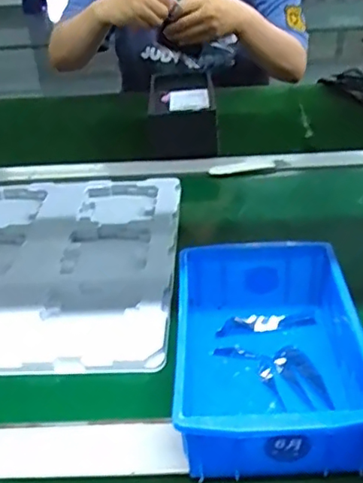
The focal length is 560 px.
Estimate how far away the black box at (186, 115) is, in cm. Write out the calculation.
Endpoints: (182, 73), (182, 158)
Physical span ~ 12.4 cm
Apparent span = 158 - 73 = 85 px
Distance = focal length * physical span / apparent span = 560 * 12.4 / 85 = 81.7 cm
